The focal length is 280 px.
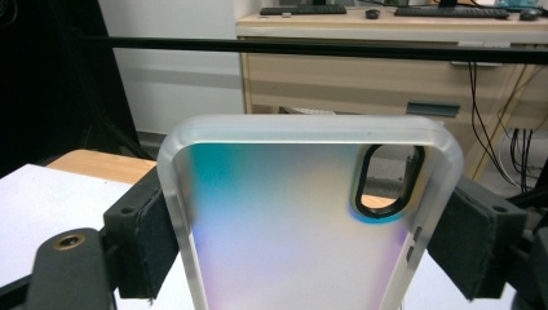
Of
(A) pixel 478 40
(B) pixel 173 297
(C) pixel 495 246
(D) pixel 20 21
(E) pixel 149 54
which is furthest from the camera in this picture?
(E) pixel 149 54

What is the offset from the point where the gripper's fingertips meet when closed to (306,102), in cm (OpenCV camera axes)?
(16.5, -27.4, 134.0)

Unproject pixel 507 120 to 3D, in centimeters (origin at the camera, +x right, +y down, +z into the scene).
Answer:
(101.7, -14.7, 121.0)

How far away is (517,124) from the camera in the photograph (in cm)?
120.7

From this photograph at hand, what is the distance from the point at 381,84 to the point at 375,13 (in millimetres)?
312

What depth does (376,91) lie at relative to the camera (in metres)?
1.31

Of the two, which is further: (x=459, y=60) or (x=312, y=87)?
(x=312, y=87)

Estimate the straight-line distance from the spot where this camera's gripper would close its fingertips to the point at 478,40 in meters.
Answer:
1.25

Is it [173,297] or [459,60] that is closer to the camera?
[173,297]

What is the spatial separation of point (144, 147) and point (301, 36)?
1.23 meters

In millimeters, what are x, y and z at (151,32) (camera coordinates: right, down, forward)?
(-622, -623, 1430)

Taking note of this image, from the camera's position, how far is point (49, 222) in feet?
1.36

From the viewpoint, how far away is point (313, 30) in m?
1.20

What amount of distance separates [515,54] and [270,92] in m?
0.98

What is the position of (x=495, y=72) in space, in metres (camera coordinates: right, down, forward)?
(0.901, -0.330, 1.127)

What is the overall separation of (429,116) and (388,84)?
0.823 ft

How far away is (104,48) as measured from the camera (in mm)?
1355

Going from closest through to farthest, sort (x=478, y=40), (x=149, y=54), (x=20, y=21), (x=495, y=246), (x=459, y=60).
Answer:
(x=495, y=246) < (x=459, y=60) < (x=478, y=40) < (x=20, y=21) < (x=149, y=54)

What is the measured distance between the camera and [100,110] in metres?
1.47

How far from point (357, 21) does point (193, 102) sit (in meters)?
0.96

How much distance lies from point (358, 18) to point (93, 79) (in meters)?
1.31

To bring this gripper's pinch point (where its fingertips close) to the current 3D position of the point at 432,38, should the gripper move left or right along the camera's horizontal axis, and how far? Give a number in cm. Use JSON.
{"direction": "right", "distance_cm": 60.3}

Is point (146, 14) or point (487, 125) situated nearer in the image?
point (487, 125)

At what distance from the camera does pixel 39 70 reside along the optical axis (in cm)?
127.9

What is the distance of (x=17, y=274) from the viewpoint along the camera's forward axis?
1.123 feet

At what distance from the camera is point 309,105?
4.774 ft

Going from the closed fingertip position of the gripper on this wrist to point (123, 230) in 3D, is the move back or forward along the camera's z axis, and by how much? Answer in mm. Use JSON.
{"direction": "back", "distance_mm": 51}
